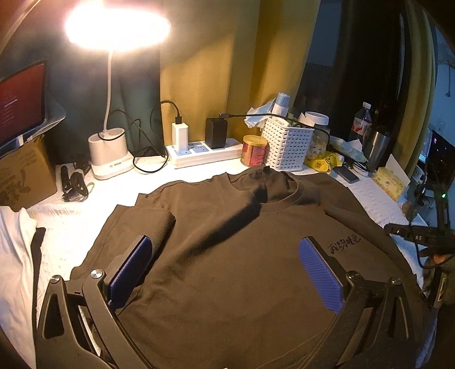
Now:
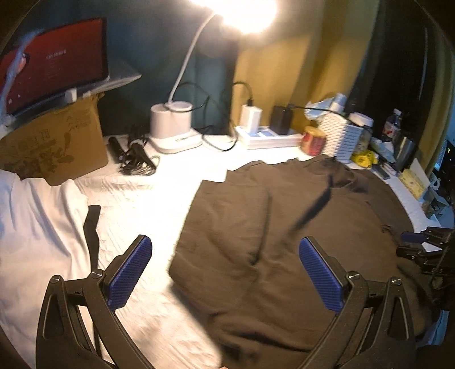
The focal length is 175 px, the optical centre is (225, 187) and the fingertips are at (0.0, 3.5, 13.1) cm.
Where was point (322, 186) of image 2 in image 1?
[242, 204]
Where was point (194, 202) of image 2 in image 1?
[105, 226]
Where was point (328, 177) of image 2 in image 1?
[252, 193]
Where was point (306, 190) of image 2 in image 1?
[221, 210]
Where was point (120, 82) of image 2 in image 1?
[53, 124]
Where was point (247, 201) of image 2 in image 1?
[143, 226]
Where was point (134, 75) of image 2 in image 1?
[63, 116]
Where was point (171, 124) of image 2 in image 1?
[105, 151]
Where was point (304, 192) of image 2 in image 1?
[218, 212]
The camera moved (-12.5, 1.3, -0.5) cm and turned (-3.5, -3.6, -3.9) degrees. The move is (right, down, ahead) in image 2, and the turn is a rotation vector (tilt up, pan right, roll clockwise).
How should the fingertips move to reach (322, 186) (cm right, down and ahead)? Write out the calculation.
In image 1: (242, 204)
Lens distortion: too large to triangulate
Depth ≈ 26.2 cm
Right of the camera ≈ 16.3 cm
Down from the camera ≈ -0.2 cm
From the fingertips = (right, down, depth) - fingertips = (16.3, -0.2, 26.2) - (0.0, 3.5, 13.1) = (16.3, -3.7, 13.1) cm
Between the fingers? no
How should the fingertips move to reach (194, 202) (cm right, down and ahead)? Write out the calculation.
In image 1: (105, 226)
Lens distortion: too large to triangulate
Depth ≈ 22.2 cm
Right of the camera = (x - centre x) · depth / focal length = (194 - 225) · 22.2 / 175 = -3.9 cm
Down from the camera = (y - centre y) · depth / focal length = (202 - 187) · 22.2 / 175 = 1.9 cm
From the fingertips = (right, down, depth) - fingertips = (-3.9, 1.9, 22.2) - (0.0, 3.5, 13.1) = (-3.9, -1.6, 9.1) cm
Between the fingers? no
